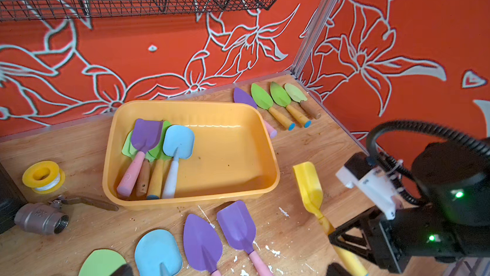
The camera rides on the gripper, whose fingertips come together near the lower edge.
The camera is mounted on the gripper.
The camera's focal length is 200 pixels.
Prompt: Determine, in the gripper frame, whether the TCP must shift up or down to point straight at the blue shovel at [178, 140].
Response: down

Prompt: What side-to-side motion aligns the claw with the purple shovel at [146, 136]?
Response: 7.7 inches left

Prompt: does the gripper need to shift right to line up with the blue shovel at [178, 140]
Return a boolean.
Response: false

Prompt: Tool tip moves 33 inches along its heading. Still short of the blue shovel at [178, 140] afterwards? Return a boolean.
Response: false

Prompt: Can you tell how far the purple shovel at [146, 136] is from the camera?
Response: 18.5 inches

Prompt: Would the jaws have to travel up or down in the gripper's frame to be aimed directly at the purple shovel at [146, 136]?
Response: down

